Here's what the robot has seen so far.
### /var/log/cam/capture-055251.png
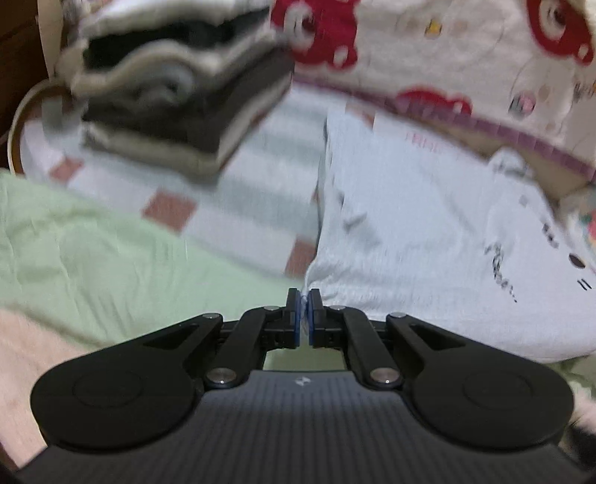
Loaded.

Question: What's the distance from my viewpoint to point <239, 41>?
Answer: 317 mm

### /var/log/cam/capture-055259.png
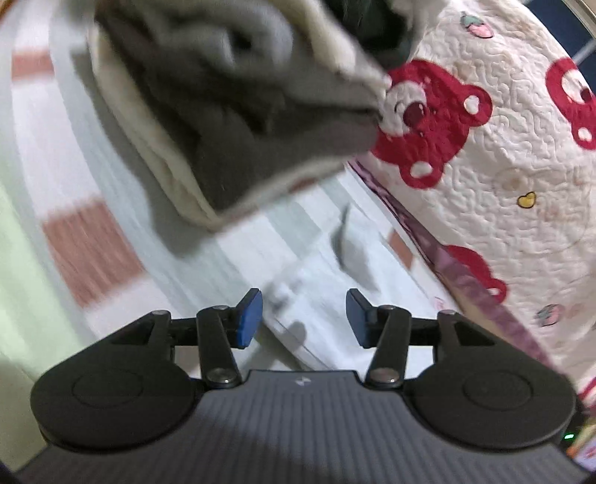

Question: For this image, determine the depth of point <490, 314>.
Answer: 481 mm

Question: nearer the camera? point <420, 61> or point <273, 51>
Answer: Point <273, 51>

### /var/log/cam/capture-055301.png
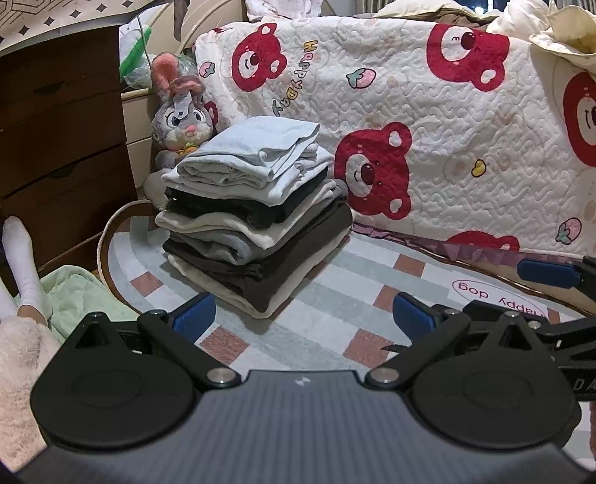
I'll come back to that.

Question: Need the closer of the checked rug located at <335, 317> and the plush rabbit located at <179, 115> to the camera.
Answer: The checked rug

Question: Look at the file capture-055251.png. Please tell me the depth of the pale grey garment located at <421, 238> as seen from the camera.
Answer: 382 mm

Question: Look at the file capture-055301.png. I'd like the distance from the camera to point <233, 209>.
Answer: 417 mm

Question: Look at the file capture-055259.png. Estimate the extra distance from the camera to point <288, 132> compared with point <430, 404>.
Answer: 144 mm

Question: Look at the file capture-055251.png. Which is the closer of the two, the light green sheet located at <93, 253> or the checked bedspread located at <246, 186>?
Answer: The light green sheet

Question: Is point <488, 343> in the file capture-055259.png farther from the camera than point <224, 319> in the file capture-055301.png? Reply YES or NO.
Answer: NO

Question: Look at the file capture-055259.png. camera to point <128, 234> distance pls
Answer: 170 mm

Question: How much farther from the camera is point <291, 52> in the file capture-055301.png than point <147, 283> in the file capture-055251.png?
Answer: 428 mm

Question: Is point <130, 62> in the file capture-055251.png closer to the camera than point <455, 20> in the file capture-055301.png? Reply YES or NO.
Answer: YES

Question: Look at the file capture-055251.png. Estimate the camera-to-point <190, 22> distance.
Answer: 234 mm

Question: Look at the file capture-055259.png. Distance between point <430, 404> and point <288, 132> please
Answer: 184 mm

